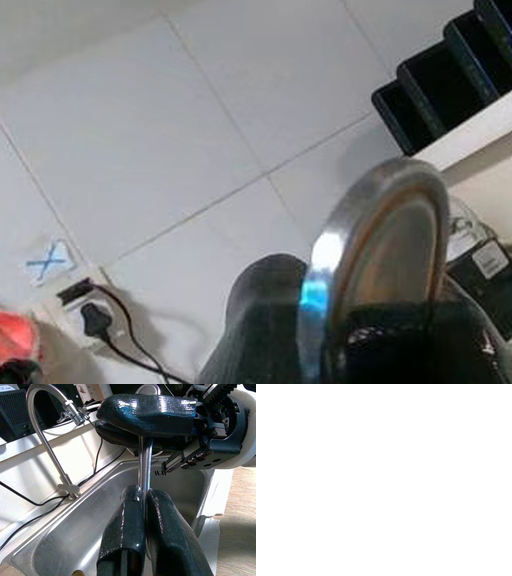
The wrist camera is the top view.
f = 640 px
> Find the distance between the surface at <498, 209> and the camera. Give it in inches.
Its depth is about 29.8 inches.
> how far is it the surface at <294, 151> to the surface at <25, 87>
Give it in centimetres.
I'd say 37.7 centimetres.
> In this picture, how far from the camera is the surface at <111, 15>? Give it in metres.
That's 0.915 metres.
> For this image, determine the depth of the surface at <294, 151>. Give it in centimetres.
I'd estimate 92.9 centimetres.
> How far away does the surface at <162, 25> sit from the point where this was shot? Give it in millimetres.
929 millimetres from the camera.
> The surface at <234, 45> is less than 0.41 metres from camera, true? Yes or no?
No
